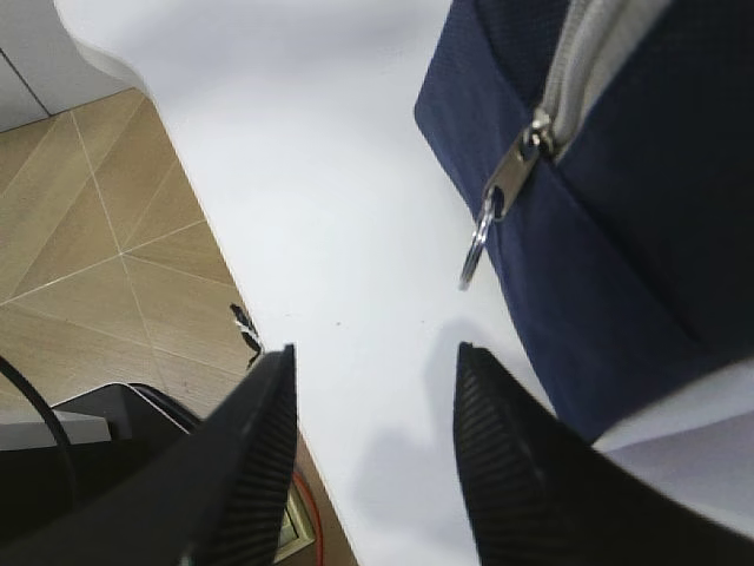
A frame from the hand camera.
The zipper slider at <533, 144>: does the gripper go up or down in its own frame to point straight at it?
up

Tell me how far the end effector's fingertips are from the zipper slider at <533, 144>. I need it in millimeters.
approx 60 mm

